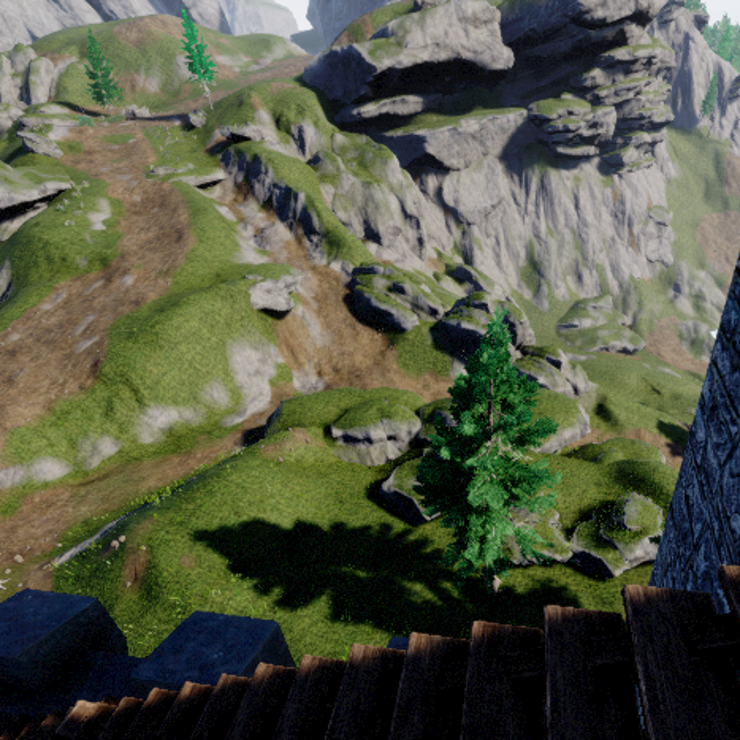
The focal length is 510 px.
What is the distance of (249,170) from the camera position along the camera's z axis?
5792 centimetres

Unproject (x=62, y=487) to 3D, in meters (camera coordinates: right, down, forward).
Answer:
(-17.19, 6.70, 30.26)

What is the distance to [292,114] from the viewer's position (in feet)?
219

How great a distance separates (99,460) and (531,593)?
26.1 m

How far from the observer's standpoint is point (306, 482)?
26700mm

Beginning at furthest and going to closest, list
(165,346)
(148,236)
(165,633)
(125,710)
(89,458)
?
(148,236) > (165,346) > (89,458) > (165,633) > (125,710)

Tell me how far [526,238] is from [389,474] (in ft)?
181

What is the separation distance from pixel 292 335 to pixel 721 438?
38.1m

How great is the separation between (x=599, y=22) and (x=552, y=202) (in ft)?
71.4

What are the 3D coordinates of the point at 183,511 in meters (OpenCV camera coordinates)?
(-8.34, 6.42, 23.62)

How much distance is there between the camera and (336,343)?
43.4 metres

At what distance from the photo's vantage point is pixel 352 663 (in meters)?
2.69

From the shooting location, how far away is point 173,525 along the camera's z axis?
22944mm

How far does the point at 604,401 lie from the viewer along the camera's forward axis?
4133cm

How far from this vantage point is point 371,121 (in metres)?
68.8

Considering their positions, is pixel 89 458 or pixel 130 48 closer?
pixel 89 458

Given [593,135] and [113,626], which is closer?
[113,626]

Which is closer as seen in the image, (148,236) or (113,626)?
(113,626)

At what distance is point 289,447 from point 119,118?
204ft

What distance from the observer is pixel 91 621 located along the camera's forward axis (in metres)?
7.99

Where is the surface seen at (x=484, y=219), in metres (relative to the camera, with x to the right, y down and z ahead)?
(16.37, -21.16, 71.28)

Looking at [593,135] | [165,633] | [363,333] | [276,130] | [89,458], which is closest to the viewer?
[165,633]

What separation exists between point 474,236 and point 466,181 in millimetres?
7526
